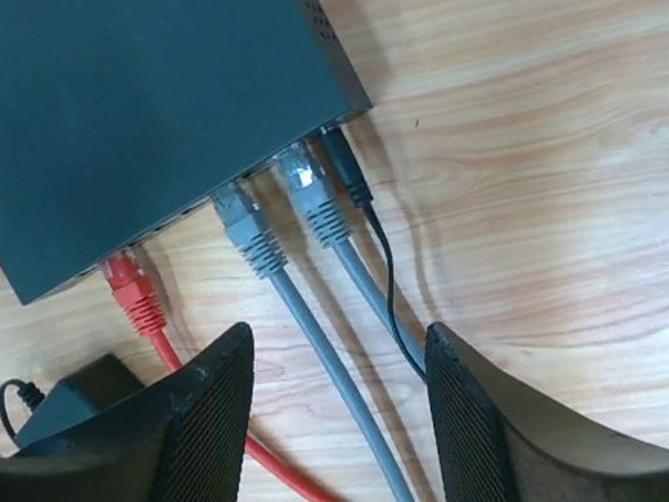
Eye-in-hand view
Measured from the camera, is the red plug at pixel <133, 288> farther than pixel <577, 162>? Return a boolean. True
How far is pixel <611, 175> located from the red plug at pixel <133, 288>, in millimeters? Just about 172 mm.
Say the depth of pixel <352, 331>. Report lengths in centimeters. Roughly 21.7 cm.
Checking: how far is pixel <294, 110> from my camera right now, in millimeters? Pixel <294, 110> sits about 179 mm away.
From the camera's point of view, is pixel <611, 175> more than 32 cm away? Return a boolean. False
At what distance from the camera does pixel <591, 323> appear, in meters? It's 0.188 m away.
